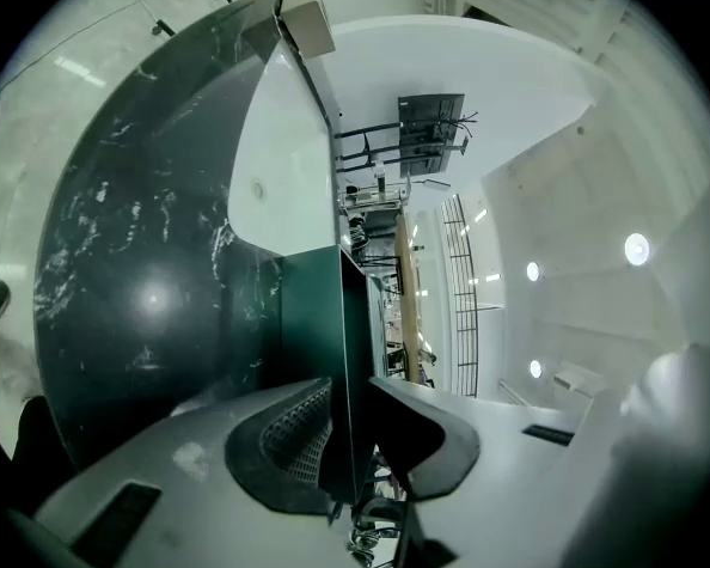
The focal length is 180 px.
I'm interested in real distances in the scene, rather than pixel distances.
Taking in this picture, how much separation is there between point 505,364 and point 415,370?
7058mm

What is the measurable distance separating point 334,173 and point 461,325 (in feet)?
21.013

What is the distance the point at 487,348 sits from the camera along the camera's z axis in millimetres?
5253

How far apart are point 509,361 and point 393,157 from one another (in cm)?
702.5

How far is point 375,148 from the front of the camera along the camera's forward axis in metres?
1.888

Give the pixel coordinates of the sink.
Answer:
[280, 189]

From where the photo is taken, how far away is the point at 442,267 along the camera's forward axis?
5.476 metres

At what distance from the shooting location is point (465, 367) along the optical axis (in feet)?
17.130

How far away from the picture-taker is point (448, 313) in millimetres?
5350

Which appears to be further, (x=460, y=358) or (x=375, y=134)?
(x=460, y=358)

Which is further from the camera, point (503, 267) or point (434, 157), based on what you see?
point (503, 267)

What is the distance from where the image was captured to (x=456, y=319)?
536.1 cm

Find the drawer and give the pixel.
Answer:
(317, 321)

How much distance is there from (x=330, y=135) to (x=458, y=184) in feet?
11.322

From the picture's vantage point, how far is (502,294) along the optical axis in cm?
538.6

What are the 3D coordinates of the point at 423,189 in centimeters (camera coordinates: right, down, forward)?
(122.9, -169.0, 292.8)

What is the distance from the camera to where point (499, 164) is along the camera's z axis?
2196 millimetres

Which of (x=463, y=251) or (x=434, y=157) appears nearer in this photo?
(x=434, y=157)

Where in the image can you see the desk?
(118, 285)

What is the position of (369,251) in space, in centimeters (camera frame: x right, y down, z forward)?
(24.0, -51.7, 285.5)
